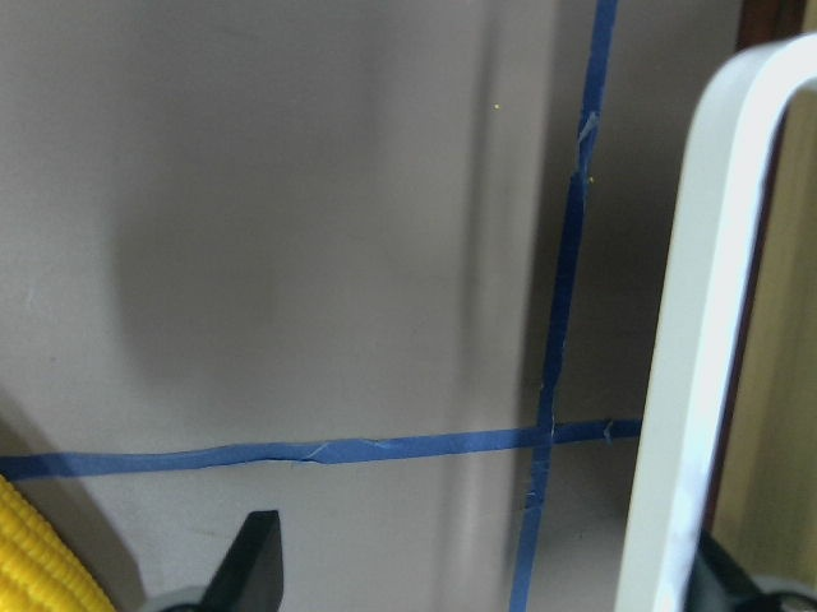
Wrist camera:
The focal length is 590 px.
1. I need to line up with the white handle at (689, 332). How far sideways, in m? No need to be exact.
0.05 right
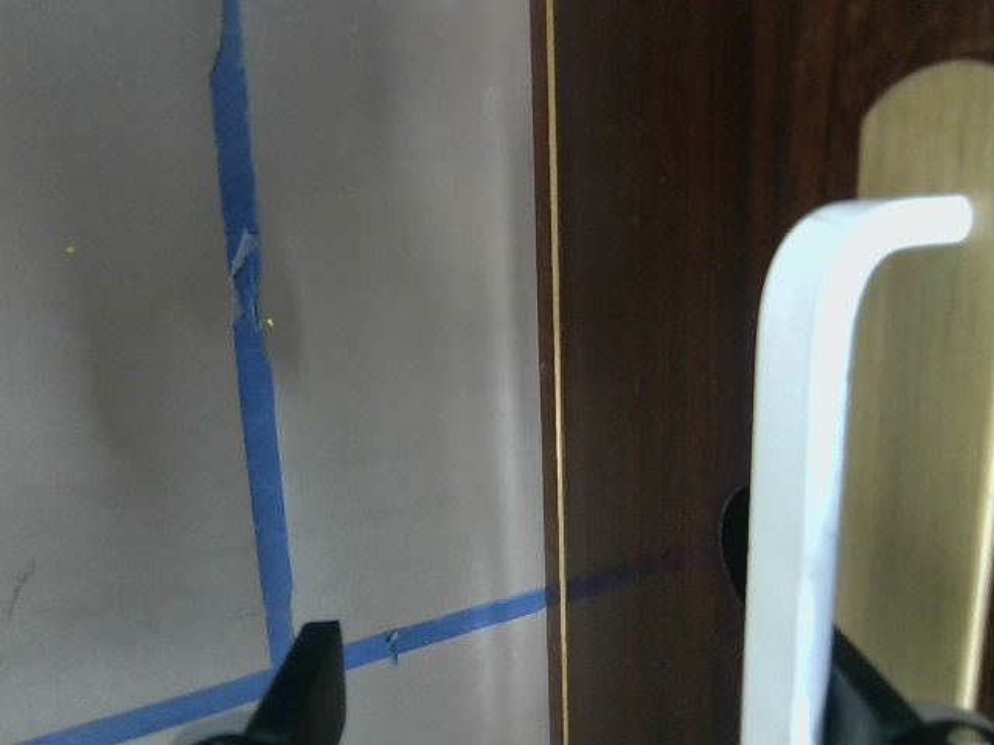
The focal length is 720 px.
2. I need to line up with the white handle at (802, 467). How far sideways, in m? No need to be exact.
0.04 right
